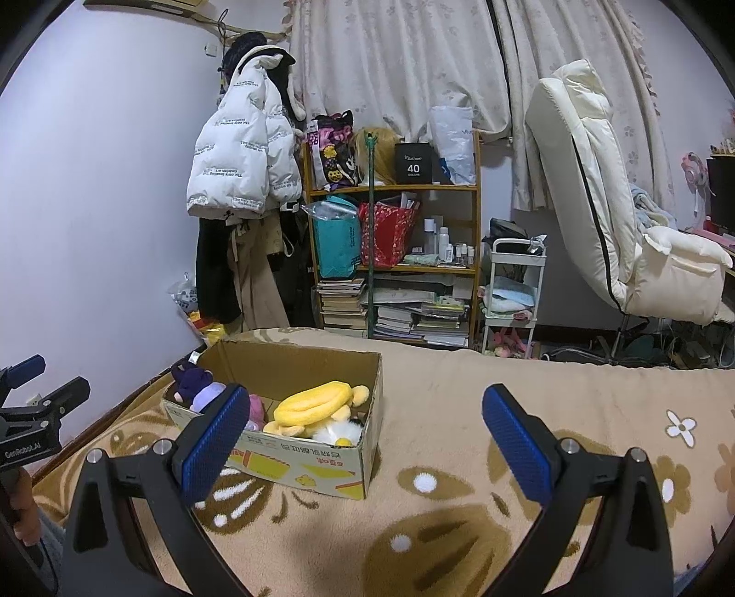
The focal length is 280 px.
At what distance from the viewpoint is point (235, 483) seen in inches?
10.86

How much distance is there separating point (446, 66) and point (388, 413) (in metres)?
1.286

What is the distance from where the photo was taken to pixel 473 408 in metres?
0.388

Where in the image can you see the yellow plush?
[312,404]

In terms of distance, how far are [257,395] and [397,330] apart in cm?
86.5

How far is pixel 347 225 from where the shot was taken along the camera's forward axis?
1.070 m

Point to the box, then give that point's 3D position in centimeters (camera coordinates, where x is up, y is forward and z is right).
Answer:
(321, 464), at (-15.2, 23.8, -4.3)

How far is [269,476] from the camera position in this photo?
274mm

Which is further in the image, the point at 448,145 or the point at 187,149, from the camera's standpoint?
the point at 187,149

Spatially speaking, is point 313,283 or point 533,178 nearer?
point 533,178

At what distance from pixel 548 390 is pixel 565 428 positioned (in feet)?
0.320

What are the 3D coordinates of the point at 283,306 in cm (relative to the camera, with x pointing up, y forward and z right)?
(-1.0, 123.1, -37.1)

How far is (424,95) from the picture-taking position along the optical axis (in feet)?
3.145

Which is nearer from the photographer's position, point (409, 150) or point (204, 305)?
point (409, 150)

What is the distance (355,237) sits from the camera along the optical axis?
1113 mm

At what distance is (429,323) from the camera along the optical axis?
1210mm

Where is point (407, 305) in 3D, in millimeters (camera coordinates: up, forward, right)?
(-1, 1202, 176)

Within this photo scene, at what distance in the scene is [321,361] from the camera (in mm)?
362

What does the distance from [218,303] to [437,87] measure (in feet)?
4.325
